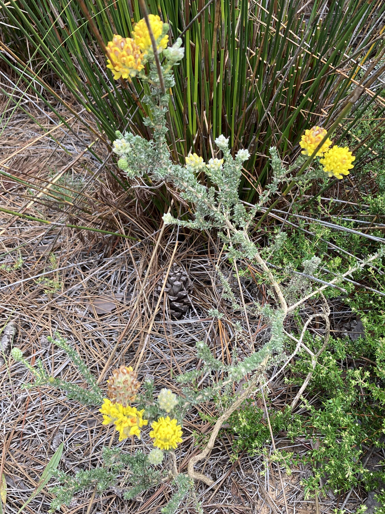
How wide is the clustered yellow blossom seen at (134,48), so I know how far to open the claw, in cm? 3.7 cm
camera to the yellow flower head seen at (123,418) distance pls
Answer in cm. 46.3 cm
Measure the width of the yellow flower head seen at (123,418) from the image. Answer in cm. 4.4 cm
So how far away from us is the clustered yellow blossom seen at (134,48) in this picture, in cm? 43.3 cm
